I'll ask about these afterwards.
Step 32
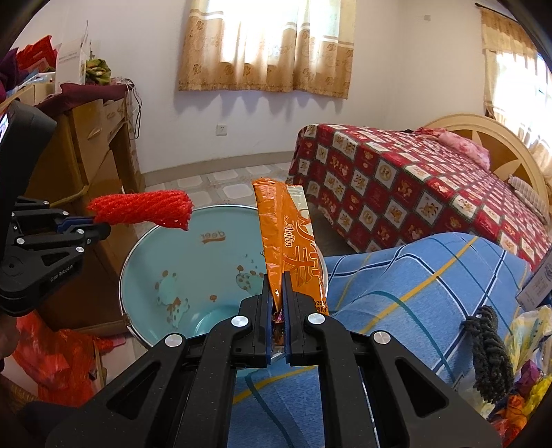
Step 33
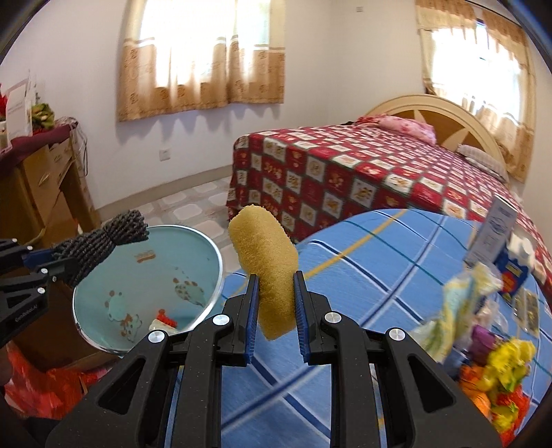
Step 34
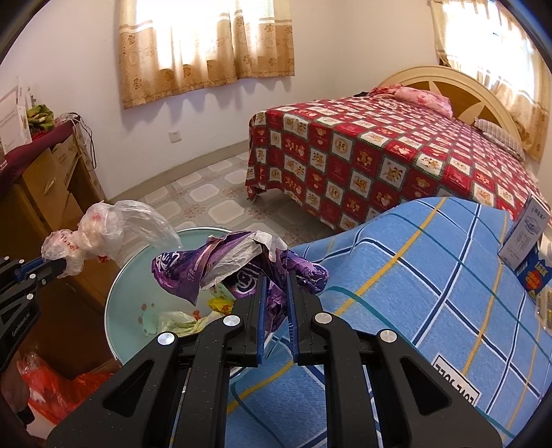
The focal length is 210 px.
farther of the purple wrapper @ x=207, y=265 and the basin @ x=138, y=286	basin
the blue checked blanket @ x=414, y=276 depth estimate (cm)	20
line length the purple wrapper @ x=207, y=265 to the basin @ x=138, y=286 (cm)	21
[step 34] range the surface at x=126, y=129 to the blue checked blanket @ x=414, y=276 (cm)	167
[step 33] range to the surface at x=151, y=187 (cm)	153
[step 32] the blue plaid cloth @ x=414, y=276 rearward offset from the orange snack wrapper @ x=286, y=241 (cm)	6
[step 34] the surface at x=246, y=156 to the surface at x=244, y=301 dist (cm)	188
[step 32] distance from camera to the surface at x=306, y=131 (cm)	98
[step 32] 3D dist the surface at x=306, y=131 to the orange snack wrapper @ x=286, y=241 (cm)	98
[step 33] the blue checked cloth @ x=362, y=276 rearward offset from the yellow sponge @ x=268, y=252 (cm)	10
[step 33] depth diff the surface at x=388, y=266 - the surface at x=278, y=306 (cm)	13
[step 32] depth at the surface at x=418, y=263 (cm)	21
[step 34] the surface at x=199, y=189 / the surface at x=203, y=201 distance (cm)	16
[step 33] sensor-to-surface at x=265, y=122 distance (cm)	201
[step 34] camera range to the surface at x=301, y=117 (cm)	75
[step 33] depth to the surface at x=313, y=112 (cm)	239
